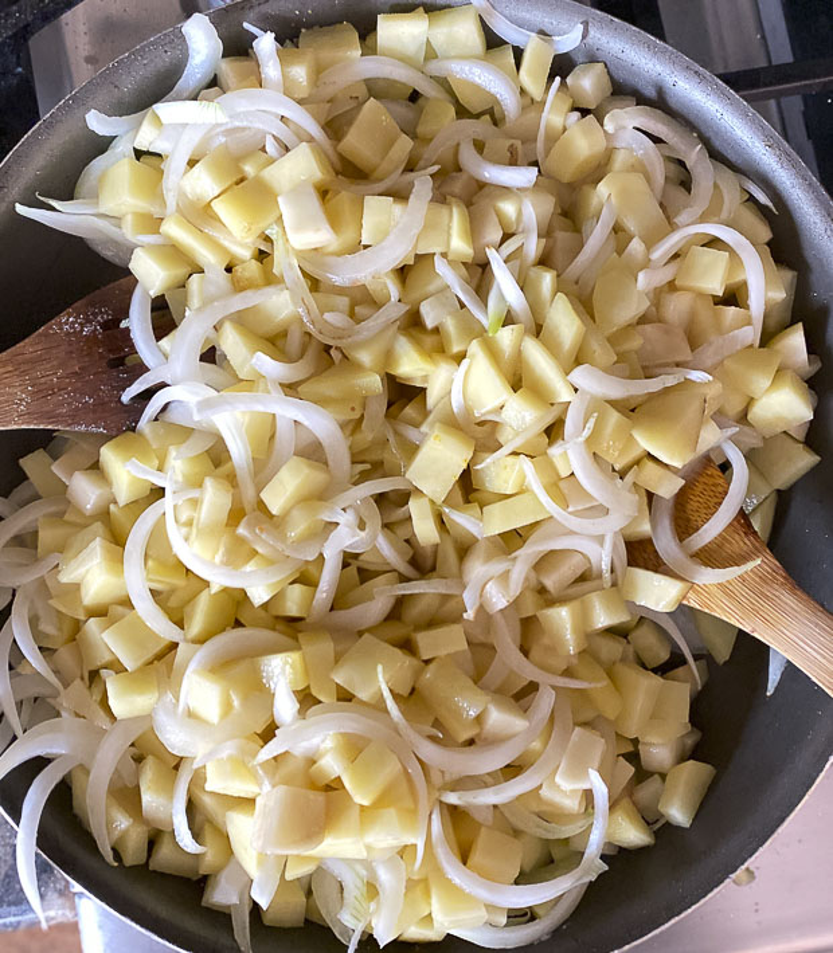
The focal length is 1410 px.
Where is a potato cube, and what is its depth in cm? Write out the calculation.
Position in the image: (453, 697)
Edges: (431, 662), (476, 733)
Apparent size = sqrt((476 - 431)^2 + (733 - 662)^2) = 84 px
Real size: about 3.0 cm
Distance from the camera = focal length * real size / apparent size = 1410 * 3.0 / 84 = 50.4 cm
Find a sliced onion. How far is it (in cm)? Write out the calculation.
Position in the image: (525, 889)
Edges: (449, 879), (603, 844)
Apparent size = sqrt((603 - 449)^2 + (879 - 844)^2) = 158 px
Real size: about 5.6 cm
Distance from the camera = focal length * real size / apparent size = 1410 * 5.6 / 158 = 50.0 cm
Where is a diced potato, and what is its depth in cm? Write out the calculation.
Position in the image: (367, 666)
Edges: (333, 669), (418, 669)
Apparent size = 418 - 333 = 85 px
Real size: about 2.9 cm
Distance from the camera = focal length * real size / apparent size = 1410 * 2.9 / 85 = 48.1 cm
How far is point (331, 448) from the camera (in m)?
0.506
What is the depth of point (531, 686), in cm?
52.0
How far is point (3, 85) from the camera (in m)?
0.588
